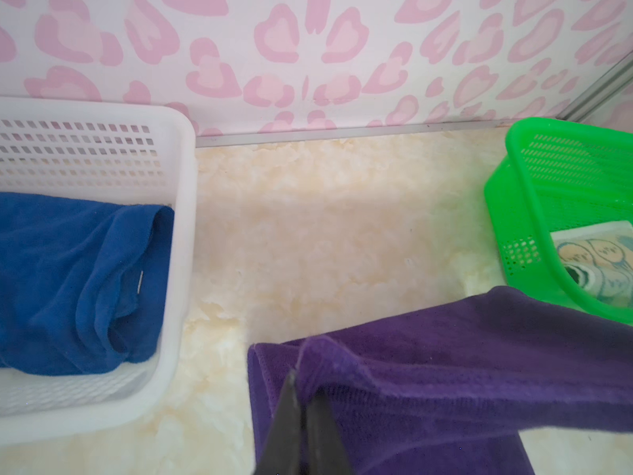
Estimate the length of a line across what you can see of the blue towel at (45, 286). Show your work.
Real span ≈ 17.8 cm
Opposite edges: (38, 373), (53, 197)
Apparent span = √((53 − 38)² + (373 − 197)²) = 177 px
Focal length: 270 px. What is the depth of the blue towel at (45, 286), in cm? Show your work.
Distance = focal length × real span / apparent span = 270 × 17.8 / 177 = 27.2 cm
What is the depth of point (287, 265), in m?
0.339
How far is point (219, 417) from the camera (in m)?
0.266
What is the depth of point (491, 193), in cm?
40.3
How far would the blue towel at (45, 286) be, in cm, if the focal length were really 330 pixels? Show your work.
Distance = focal length × real span / apparent span = 330 × 17.8 / 177 = 33.2 cm
